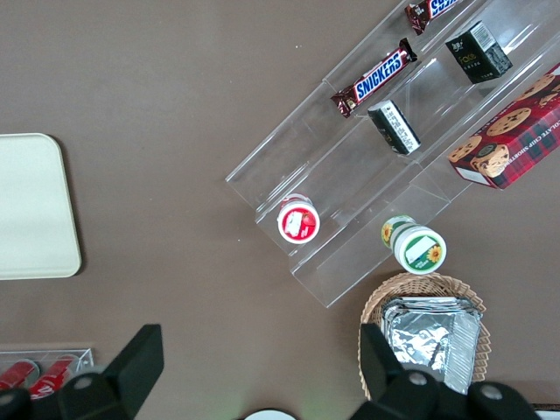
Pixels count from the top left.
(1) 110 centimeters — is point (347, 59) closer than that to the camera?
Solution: Yes
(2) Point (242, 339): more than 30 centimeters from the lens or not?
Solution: Yes
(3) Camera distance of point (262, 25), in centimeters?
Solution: About 53.0 centimeters
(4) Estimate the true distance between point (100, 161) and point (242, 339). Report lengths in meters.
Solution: About 0.403 meters
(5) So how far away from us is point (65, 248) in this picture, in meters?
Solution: About 0.607 meters
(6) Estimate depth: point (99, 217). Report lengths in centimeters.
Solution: About 59.9 centimeters
